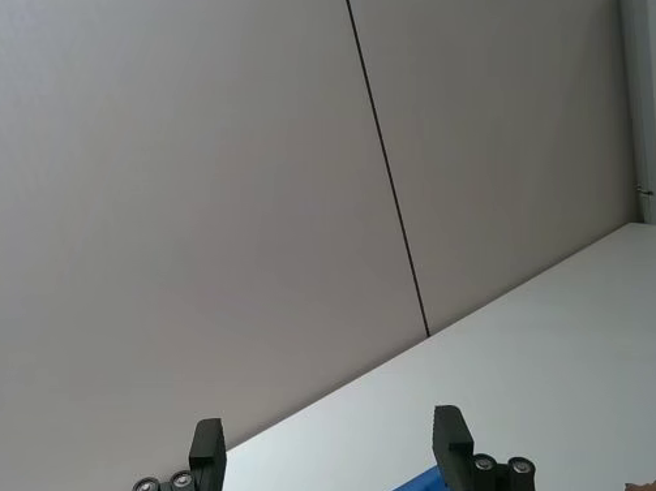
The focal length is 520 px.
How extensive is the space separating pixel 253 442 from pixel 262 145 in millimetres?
312

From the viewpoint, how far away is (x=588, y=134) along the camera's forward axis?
0.750 m

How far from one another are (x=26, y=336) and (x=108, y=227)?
0.119 metres

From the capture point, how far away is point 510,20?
0.654m

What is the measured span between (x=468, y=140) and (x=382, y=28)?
176 millimetres

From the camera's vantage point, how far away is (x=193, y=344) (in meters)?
0.514

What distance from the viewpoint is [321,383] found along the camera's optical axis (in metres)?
0.597

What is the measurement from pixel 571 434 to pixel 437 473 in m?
0.173

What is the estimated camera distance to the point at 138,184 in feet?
1.553

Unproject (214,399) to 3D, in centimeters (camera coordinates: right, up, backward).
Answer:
(-11.9, -16.2, -53.1)

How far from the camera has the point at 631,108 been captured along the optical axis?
0.766 m

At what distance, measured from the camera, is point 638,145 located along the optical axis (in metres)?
0.772

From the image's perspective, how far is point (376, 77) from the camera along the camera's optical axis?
582 millimetres

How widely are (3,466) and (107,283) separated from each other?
18.4cm

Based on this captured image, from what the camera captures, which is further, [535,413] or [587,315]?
[587,315]

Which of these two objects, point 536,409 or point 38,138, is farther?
point 536,409

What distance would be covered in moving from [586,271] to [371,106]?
1.257 ft

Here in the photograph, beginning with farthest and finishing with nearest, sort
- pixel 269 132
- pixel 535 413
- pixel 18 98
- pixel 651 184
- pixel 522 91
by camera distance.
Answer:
pixel 651 184 > pixel 522 91 > pixel 269 132 > pixel 535 413 > pixel 18 98

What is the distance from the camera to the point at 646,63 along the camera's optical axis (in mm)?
723

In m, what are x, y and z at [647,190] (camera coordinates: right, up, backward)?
(0.470, 0.081, -0.778)

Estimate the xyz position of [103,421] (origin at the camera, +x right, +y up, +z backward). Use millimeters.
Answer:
(-213, -167, -472)

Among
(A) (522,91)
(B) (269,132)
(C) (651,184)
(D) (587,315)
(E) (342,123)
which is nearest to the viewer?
(B) (269,132)

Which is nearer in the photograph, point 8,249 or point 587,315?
point 8,249
